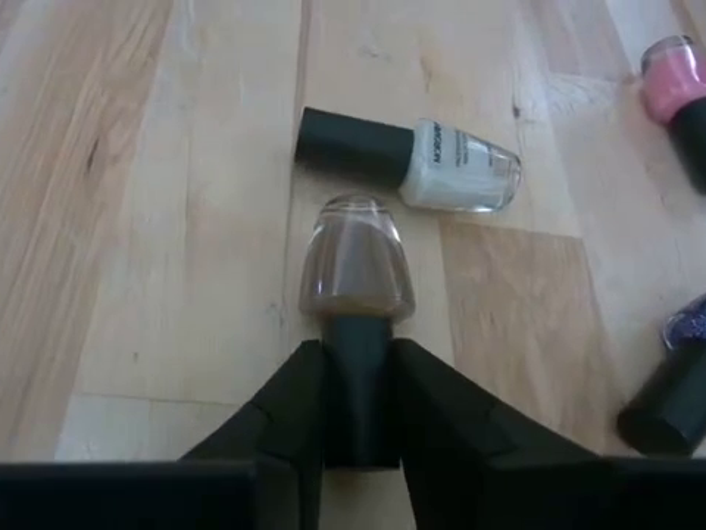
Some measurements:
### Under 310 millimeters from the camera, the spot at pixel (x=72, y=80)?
yes

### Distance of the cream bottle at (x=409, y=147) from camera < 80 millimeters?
no

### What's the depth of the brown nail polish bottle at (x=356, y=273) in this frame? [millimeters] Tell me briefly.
It's roughly 106 millimeters from the lens.

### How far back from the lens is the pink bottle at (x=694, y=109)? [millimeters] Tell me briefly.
It's about 167 millimeters away.

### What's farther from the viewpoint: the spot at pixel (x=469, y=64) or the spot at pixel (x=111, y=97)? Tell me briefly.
The spot at pixel (x=469, y=64) lies farther out.

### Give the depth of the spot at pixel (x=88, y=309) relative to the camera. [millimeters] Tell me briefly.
104 millimeters.

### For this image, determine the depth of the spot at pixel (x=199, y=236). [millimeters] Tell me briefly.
Around 118 millimeters.

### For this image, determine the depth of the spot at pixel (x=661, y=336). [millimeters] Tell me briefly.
Roughly 135 millimeters from the viewpoint.

